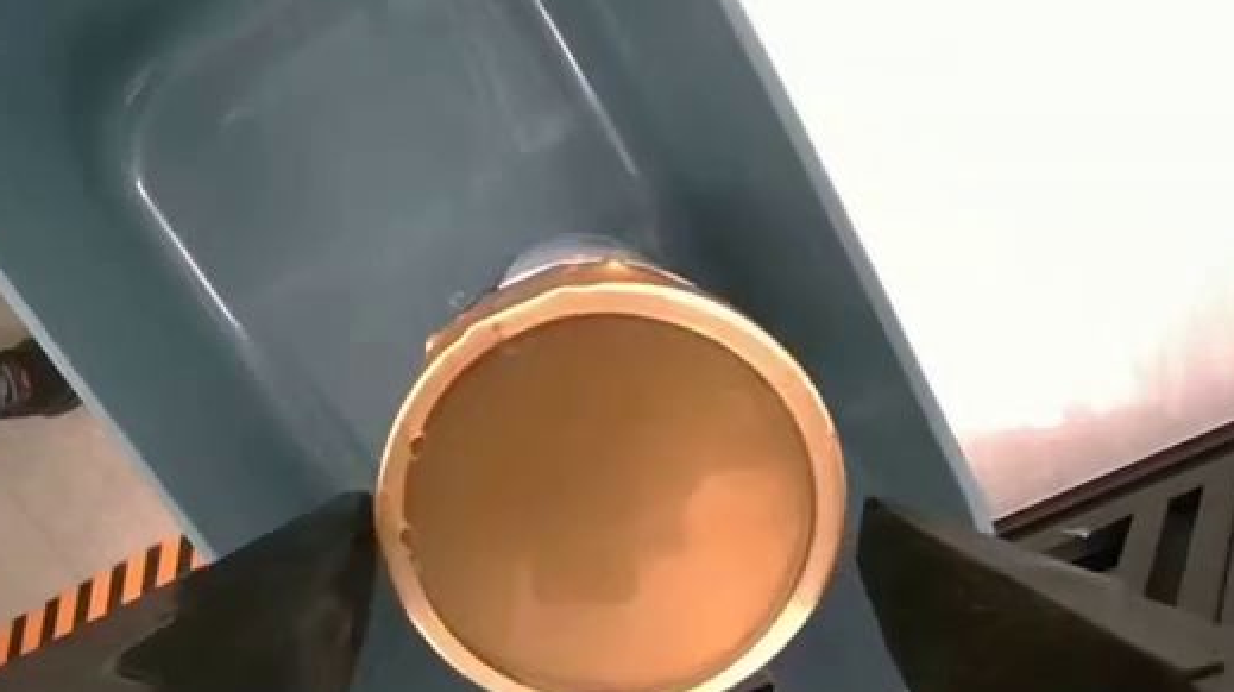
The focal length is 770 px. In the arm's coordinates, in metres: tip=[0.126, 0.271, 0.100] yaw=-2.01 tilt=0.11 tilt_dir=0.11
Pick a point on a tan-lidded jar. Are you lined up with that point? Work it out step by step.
Tan-lidded jar: at (605, 507)
Going straight down, the gripper lands at: (625, 523)
Gap right in the image ≈ -0.003 m
Gap up in the image ≈ 0.005 m
Image right, in the arm's axes = (cos(yaw), sin(yaw)) = (cos(-2.01), sin(-2.01)) = (-0.425, -0.905)
Image up, in the arm's axes = (-sin(yaw), cos(yaw)) = (0.905, -0.425)
Move = gap right × image right + gap up × image up = -0.003 × (-0.425, -0.905) + 0.005 × (0.905, -0.425) = (0.006, 0.001) m
New position = tip + move = (0.126, 0.271) + (0.006, 0.001) = (0.132, 0.272) m
Length of the move = √(0.006² + 0.001²) = 0.006 m
Lined up (within 0.02 m)? 0.006 < 0.02, so yes
